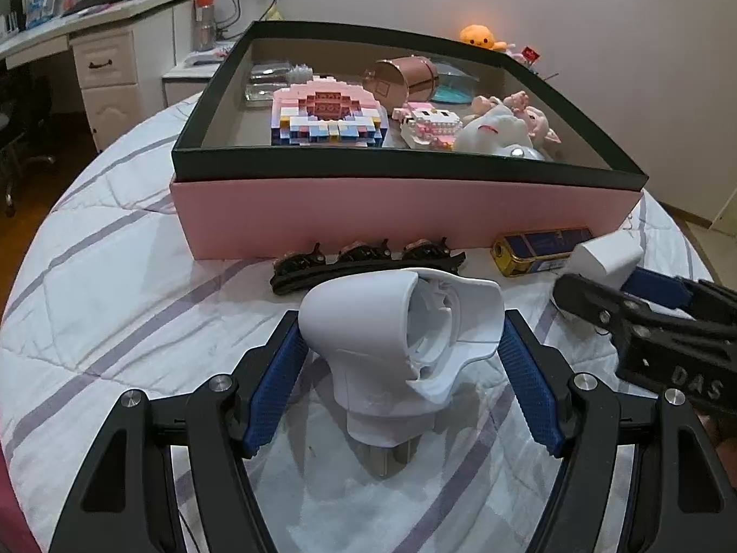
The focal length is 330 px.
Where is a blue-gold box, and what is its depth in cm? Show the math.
Position in the image: (543, 249)
Edges: (539, 231), (544, 270)
Apparent size = sqrt((544 - 539)**2 + (270 - 231)**2) = 39 px
Actual size ~ 2.2 cm
Depth = focal length * actual size / apparent size = 330 * 2.2 / 39 = 18.6 cm
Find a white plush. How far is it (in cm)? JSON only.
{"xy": [494, 132], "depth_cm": 18.8}
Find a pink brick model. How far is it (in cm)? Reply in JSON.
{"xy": [326, 114], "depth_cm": 13.4}
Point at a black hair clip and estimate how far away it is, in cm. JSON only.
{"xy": [364, 262], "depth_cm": 14.6}
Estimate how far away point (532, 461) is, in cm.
10.2
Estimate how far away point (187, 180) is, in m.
0.109
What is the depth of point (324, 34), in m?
0.278
